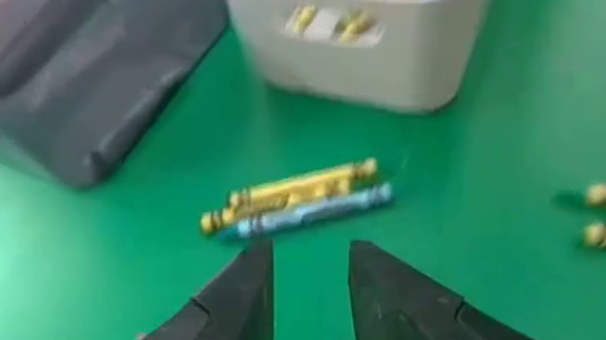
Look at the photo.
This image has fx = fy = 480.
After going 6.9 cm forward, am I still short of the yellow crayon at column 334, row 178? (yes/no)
yes
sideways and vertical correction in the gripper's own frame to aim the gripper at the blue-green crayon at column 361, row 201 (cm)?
The gripper should go 3.5 cm right and 3.6 cm down.
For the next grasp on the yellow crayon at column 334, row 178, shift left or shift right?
Looks like right.
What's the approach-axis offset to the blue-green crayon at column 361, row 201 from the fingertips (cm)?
Close to 12.0 cm.
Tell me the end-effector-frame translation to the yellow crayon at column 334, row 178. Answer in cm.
Using the gripper's own axes, the move from the fingertips to the yellow crayon at column 334, row 178 is 2.3 cm right, 2.9 cm down and 13.3 cm forward.
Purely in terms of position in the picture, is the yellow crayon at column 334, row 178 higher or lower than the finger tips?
In the picture, the yellow crayon at column 334, row 178 appears higher than the finger tips.
